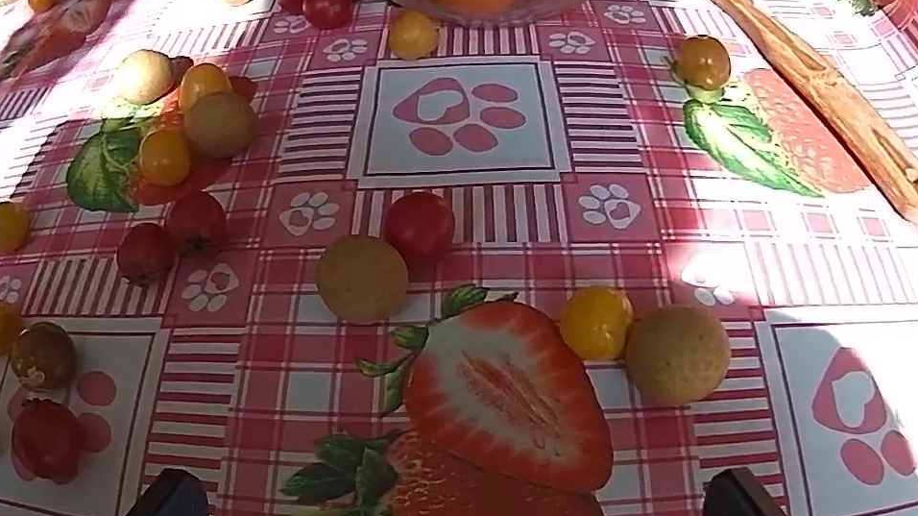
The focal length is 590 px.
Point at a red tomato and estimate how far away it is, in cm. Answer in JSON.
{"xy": [417, 225], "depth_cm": 16.3}
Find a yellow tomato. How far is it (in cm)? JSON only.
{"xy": [598, 315], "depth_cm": 14.5}
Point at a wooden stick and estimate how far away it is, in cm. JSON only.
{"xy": [897, 172], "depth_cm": 17.7}
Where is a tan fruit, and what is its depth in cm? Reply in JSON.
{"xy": [678, 350], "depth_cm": 13.5}
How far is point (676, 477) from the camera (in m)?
0.14
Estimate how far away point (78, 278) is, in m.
0.18
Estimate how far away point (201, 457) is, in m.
0.15
